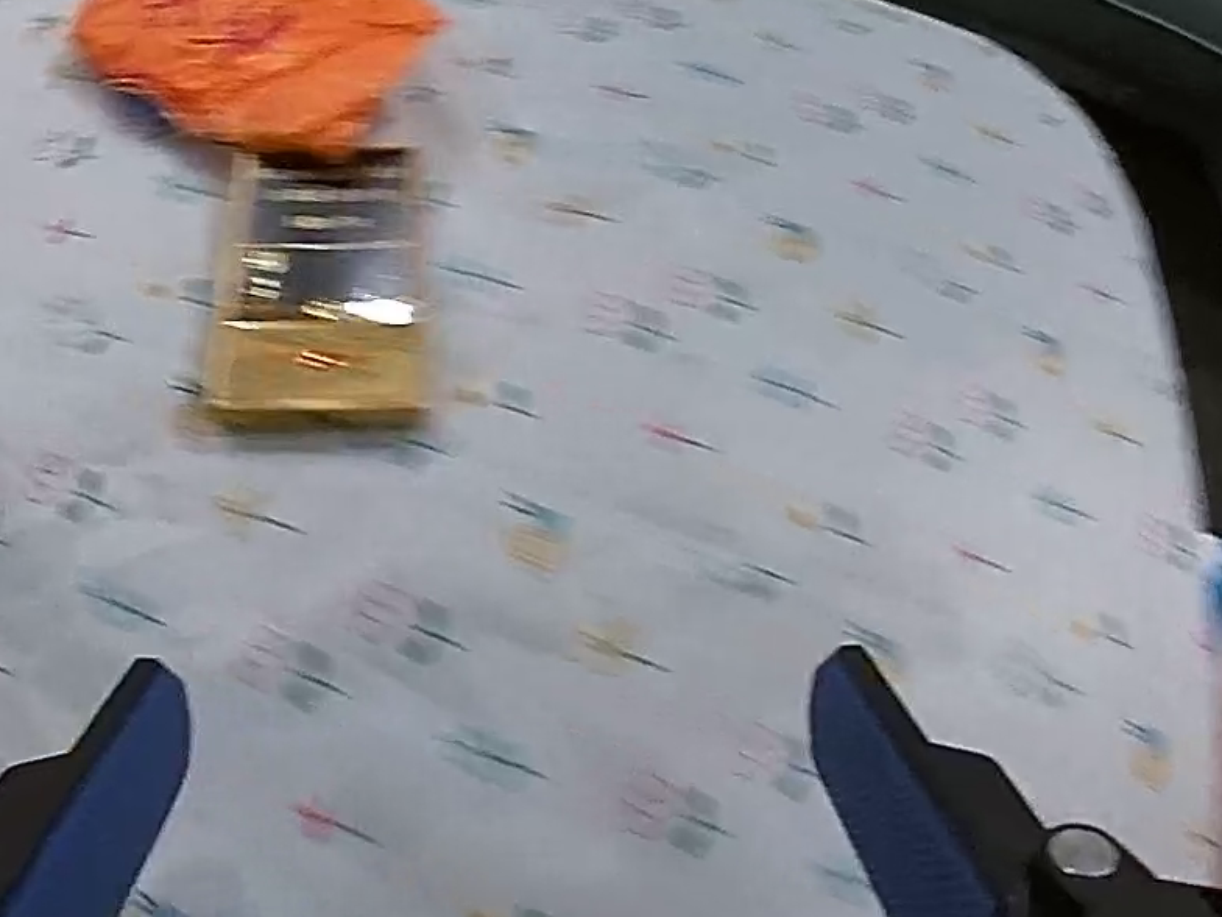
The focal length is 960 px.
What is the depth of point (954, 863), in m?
0.07
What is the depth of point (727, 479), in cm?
25.8
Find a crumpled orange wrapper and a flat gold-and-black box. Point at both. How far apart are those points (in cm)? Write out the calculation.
Crumpled orange wrapper: pixel (257, 33), depth: about 30.0 cm
Flat gold-and-black box: pixel (328, 286), depth: about 26.5 cm
Offset across the image: about 9.7 cm
Depth offset = 30.0 - 26.5 = 3.5 cm
Total distance = sqrt(offset across the image^2 + depth offset^2) = sqrt(9.7^2 + 3.5^2) = 10.3 cm
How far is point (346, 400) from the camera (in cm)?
24.7
